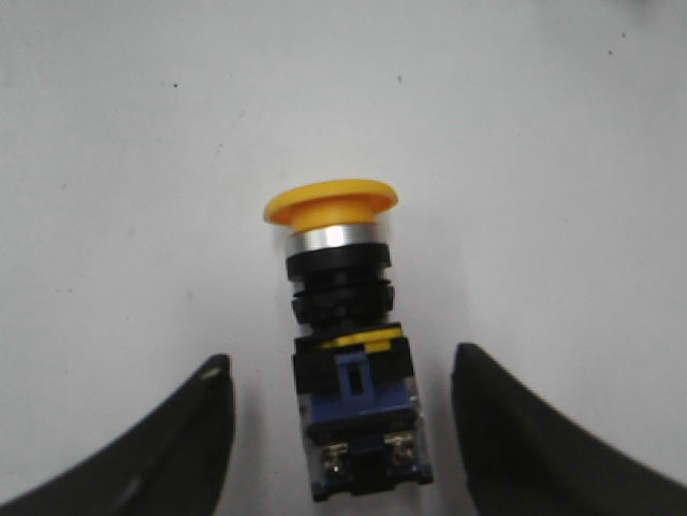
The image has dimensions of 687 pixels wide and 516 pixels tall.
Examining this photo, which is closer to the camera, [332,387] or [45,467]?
[332,387]

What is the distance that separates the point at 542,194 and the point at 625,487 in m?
0.116

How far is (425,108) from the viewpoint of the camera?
17.0 centimetres

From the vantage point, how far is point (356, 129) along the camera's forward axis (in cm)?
16.9

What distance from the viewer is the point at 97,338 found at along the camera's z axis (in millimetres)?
160

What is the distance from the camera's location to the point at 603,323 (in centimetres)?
16.4

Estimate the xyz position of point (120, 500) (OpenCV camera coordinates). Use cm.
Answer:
(-2.6, 3.1, 6.4)

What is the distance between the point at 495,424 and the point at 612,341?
0.310ft

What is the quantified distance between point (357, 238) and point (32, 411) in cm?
11.0

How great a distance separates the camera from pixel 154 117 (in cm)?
16.8

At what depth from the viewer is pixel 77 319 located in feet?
0.525

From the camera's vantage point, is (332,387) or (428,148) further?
(428,148)

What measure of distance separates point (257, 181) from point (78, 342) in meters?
0.072

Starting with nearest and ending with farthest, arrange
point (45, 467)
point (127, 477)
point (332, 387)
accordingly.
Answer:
point (127, 477) → point (332, 387) → point (45, 467)

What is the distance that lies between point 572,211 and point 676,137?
0.042m

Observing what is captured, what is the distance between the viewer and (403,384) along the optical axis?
0.408 ft

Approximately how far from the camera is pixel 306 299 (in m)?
0.131

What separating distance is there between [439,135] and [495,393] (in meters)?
0.099

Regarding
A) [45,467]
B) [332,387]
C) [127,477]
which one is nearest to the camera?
[127,477]

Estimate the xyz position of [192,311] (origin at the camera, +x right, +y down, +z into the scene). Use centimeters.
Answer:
(-4.5, 2.0, 16.2)

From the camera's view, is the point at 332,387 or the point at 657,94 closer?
the point at 332,387

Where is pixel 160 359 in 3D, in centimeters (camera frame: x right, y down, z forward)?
(-5.4, 3.4, 16.0)

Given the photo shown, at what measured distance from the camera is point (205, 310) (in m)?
0.162
